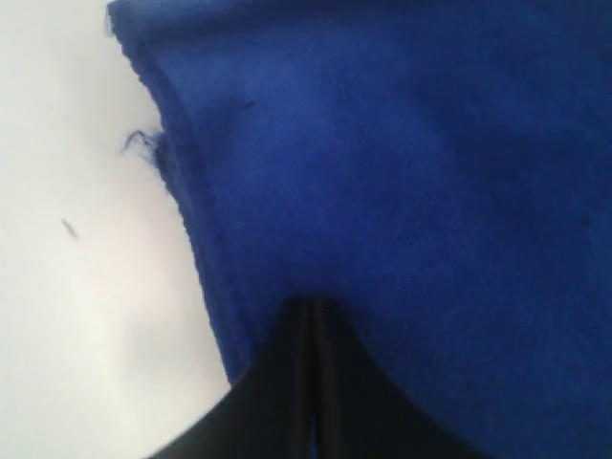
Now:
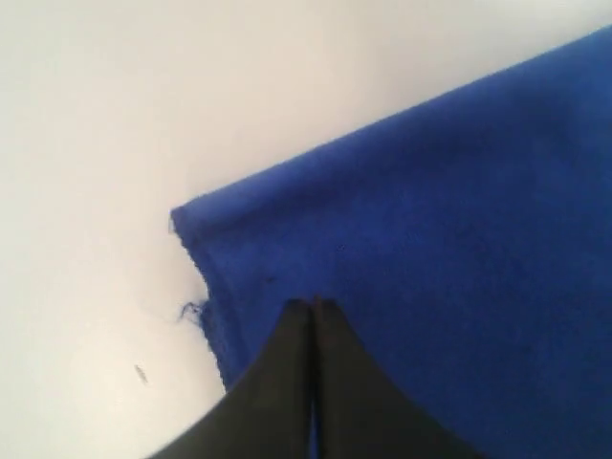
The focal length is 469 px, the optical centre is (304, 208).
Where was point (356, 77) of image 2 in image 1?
out of view
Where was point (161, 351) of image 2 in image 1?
[104, 190]
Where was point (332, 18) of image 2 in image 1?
out of view
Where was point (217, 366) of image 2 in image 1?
[179, 212]
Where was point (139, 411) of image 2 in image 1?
[78, 262]
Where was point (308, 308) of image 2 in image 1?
on the gripper
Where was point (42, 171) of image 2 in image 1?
out of view
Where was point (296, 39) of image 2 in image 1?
out of view
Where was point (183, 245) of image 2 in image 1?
[123, 53]
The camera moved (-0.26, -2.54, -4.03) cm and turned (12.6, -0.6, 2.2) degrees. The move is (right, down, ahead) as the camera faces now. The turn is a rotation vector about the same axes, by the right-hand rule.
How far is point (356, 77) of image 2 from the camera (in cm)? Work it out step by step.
In image 1: out of view, so can't triangulate
Depth by eye ≈ 18.9 cm
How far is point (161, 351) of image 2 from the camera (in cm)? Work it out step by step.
In image 1: (104, 190)
Lens distortion: small
With the camera's turn undone = (104, 190) rotated by (-12.6, 0.6, -2.2) degrees = (108, 302)
Disparity in x = 108 − 161 = -53 px
Pixels from centre = 108 − 304 = -196 px
Depth = (focal length × move right − pixels from centre × move ahead) ÷ disparity = (469 × (-0.26) − (-196) × (-4.03)) ÷ (-53) = (-121.94 − 789.88) ÷ (-53) = -911.82 ÷ (-53) = 17.2 cm
